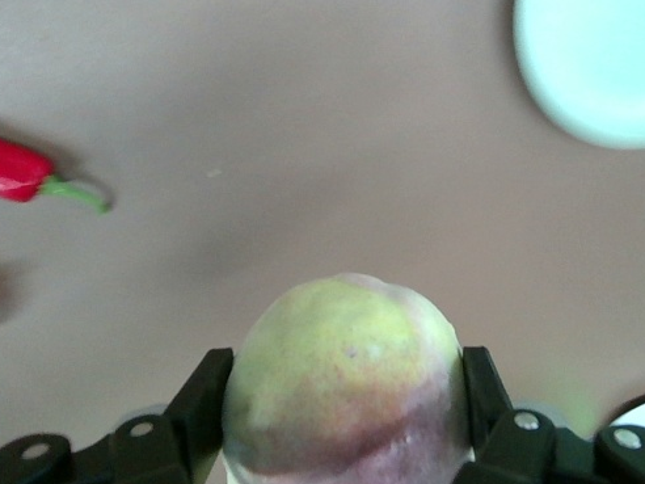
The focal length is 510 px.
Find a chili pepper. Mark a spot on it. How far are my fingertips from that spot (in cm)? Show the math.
Where the fingertips would meet: pixel (348, 365), depth ≈ 16.4 cm
Chili pepper: pixel (1, 168), depth ≈ 36.3 cm
Forward = object depth - fingertip depth = 36.3 - 16.4 = 19.9 cm
Right of the fingertips ≈ -26.4 cm
Down from the fingertips ≈ -6.8 cm
Straight-line distance = √(forward² + right² + down²) = √(19.9² + (-26.4)² + (-6.8)²) = 33.8 cm
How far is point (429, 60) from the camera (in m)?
0.39
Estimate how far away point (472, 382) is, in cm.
13.3
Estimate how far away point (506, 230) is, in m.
0.46
